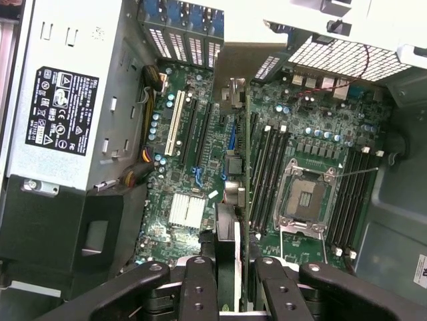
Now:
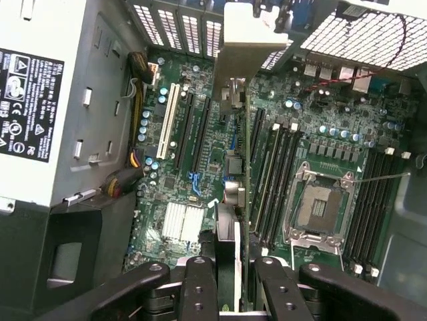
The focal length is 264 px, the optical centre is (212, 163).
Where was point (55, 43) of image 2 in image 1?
[91, 63]
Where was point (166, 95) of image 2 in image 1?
[173, 101]
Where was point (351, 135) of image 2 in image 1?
[333, 136]
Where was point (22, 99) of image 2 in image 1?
[66, 106]
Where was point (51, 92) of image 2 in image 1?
[88, 101]
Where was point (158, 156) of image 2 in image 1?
[166, 153]
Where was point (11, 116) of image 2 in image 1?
[57, 119]
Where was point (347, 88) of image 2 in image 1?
[329, 95]
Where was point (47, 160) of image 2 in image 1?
[84, 154]
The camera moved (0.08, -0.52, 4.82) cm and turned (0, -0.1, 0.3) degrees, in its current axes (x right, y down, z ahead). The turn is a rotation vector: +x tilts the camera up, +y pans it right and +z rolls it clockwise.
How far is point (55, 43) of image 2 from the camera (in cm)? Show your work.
In image 1: (91, 63)
Lens distortion: small
Corrected for the turn = (91, 63) rotated by (0, 0.1, -0.3) degrees = (91, 64)
Shift in x = 91 - 55 = 36 px
Pixels from centre = 91 - 212 = -121 px
Depth = (focal length * move right - pixels from centre * move ahead) / shift = (264 * 0.08 - (-121) * 4.82) / 36 = (21.12 - (-583.22)) / 36 = 604.34 / 36 = 16.8 cm
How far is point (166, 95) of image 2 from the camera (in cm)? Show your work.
In image 1: (173, 101)
Lens distortion: small
Corrected for the turn = (173, 101) rotated by (0, 0.1, -0.3) degrees = (173, 101)
Shift in x = 173 - 166 = 7 px, too small to triangulate
Depth by eye ~ 30.4 cm
